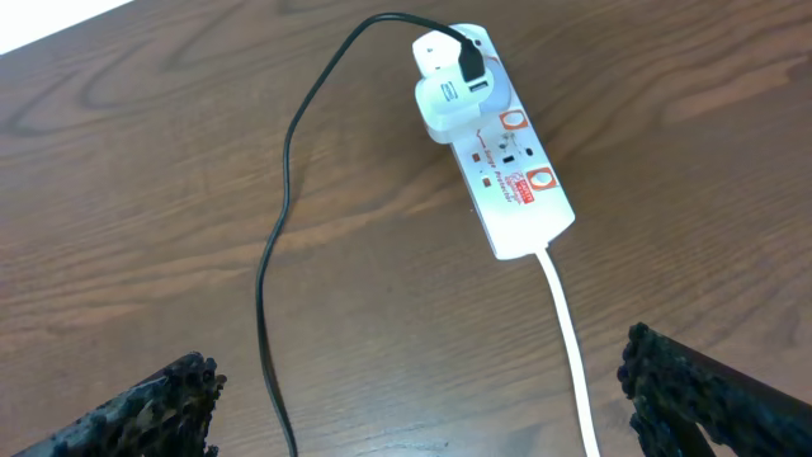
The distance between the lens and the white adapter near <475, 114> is 12 inches.
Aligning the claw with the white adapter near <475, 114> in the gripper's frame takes 2 inches right and 1 inch up.
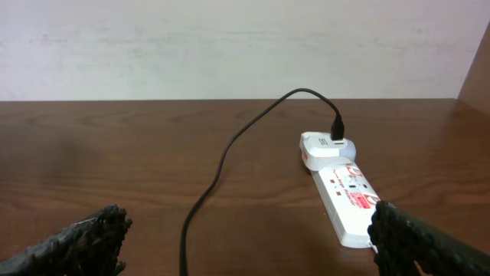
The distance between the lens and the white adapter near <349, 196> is 12 inches.
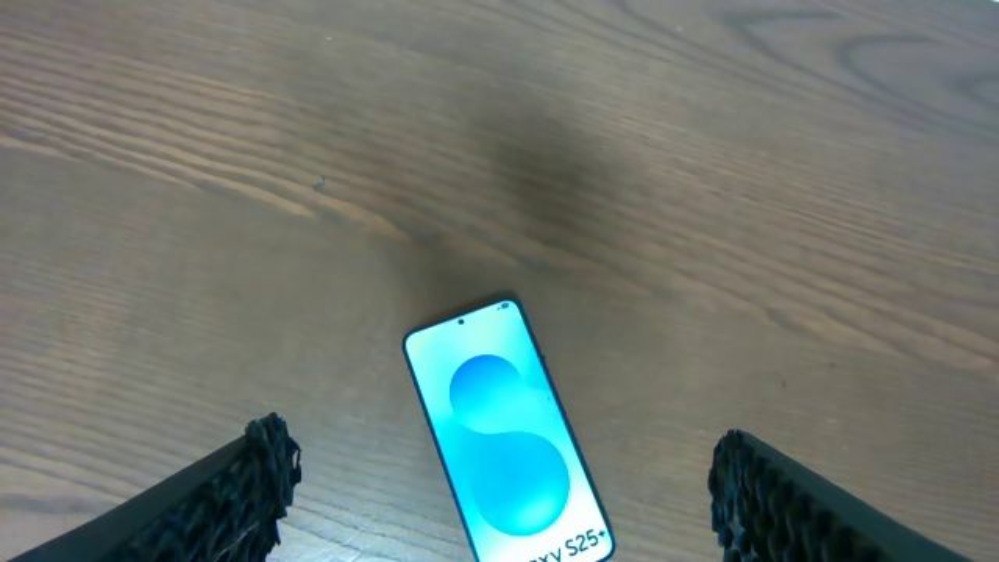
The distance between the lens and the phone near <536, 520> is 11 inches.
